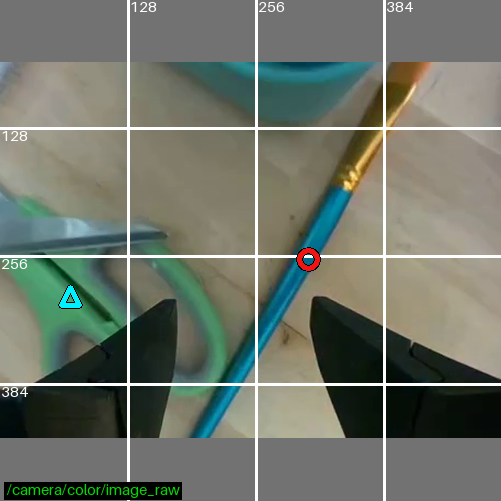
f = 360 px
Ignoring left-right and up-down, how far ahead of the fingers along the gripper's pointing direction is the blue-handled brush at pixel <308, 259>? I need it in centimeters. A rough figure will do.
2 cm.
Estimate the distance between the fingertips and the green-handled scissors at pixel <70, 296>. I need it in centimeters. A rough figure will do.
7 cm.
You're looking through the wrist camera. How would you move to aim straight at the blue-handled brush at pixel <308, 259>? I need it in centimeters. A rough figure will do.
2 cm right and 1 cm up.
